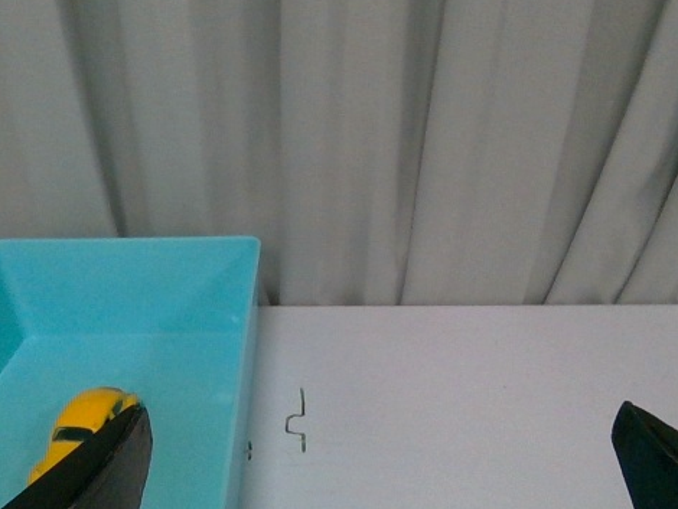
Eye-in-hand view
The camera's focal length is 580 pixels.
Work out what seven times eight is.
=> Seven times eight is fifty-six.
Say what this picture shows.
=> It shows a gripper's view of a turquoise container with a yellow toy car in it, on a pale table in front of a grey curtain.
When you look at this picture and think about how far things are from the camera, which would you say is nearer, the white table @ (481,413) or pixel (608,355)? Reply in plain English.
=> The closer one is the white table @ (481,413).
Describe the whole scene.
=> A pale tabletop stands in front of a grey curtain, with an open turquoise container on the left and a yellow toy car inside it. A small dark bracket-shaped line is on the table beside the container. Two dark gripper fingers reach in from the lower left and right edges.
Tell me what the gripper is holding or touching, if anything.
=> Nothing that can be clearly seen
